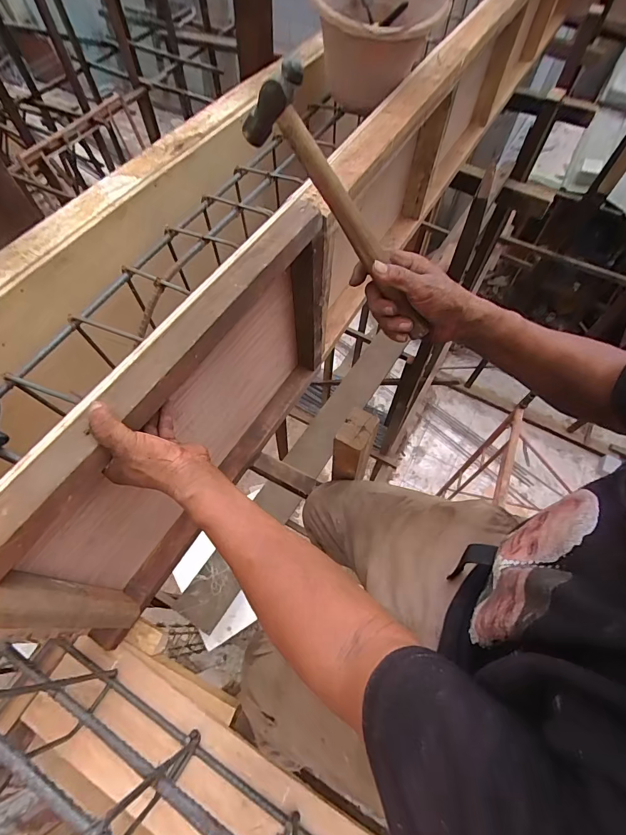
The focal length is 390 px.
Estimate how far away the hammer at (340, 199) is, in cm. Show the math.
Edges: (283, 60), (417, 336)
Physical size parallel to the image plane ≈ 32.6 cm
Size in pixels = √((417 − 283)² + (336 − 60)²) = 307 px
Depth = focal length × physical size / size in pixels = 390 × 32.6 / 307 = 41.4 cm
